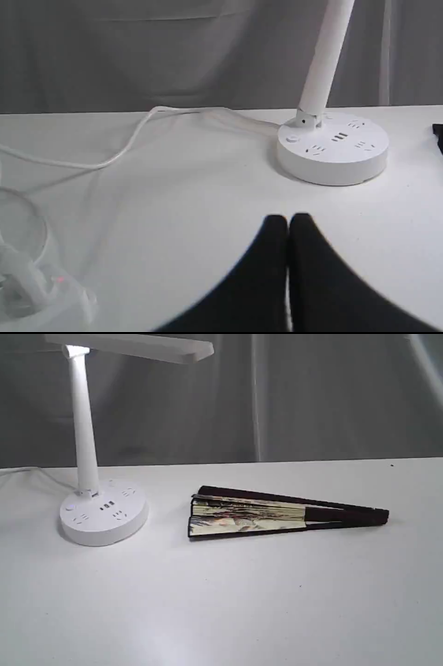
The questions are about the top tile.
Query: For alignment with the white plug at pixel x=21, y=284, what lateral step should the arm take? (in inches)
Result: left: 7.1
Query: How deep is the white plug at pixel x=21, y=284 relative to the fingertips, in the gripper's pointing direction? (in inches) Number only.
Result: 5.4
